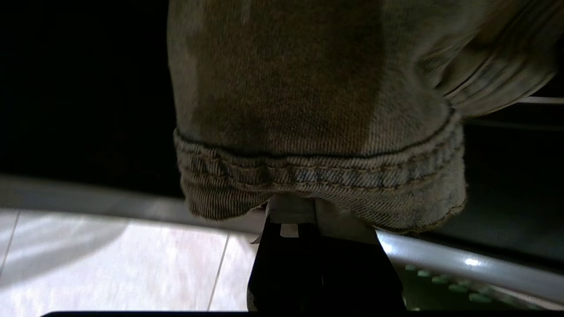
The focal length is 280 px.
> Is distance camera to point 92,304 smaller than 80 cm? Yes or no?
Yes.
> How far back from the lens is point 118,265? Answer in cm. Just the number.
48.7
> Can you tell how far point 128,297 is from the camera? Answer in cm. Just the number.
48.8
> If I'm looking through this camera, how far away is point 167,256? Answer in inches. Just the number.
19.9
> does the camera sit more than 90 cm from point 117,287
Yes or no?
No.
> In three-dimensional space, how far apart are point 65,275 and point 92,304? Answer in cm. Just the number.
6.6
